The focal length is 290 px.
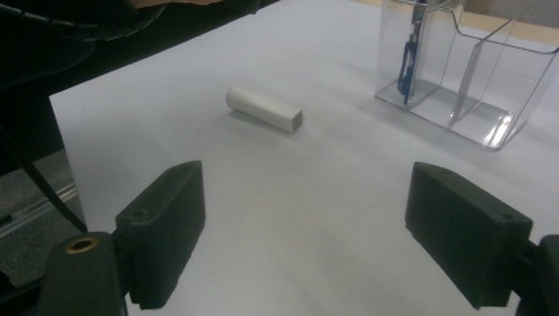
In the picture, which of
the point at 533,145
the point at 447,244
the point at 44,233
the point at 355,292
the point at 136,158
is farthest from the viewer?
the point at 44,233

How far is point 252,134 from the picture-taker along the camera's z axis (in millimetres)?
296

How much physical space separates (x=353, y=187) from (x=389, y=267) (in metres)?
0.068

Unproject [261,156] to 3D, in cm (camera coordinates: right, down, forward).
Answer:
(-1.6, -0.2, 27.2)

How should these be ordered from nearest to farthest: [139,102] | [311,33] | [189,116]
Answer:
[189,116], [139,102], [311,33]

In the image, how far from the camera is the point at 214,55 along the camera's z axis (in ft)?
1.434

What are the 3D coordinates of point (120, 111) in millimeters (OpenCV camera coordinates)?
(-202, -60, 363)

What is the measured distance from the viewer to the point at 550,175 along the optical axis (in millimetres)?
212

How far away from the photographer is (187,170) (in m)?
0.089

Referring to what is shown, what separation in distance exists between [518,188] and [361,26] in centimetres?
31.9

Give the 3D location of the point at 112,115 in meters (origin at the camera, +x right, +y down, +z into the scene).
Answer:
(-0.211, -0.054, 0.361)

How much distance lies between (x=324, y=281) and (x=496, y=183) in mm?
150

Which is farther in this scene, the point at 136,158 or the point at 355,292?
the point at 136,158

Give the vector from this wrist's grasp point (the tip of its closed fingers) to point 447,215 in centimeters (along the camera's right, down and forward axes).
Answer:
(3.8, 0.9, -3.3)

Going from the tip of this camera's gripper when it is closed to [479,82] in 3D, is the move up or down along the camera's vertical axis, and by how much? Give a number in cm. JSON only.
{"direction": "up", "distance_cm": 6.3}

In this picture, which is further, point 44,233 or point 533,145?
point 44,233

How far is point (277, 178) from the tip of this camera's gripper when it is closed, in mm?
138

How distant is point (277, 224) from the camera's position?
21.8 centimetres

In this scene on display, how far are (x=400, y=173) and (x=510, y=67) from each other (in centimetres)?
10.2

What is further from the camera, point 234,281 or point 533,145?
point 533,145

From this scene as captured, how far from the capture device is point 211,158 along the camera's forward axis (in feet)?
0.917

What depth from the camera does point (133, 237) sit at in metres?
0.063

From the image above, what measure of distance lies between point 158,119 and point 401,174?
0.271 metres

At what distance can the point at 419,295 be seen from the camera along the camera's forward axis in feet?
0.556

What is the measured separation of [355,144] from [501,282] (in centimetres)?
20.2

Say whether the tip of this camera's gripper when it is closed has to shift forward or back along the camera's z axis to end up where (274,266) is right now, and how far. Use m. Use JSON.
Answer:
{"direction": "forward", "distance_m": 0.083}

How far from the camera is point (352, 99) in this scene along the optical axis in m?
0.312
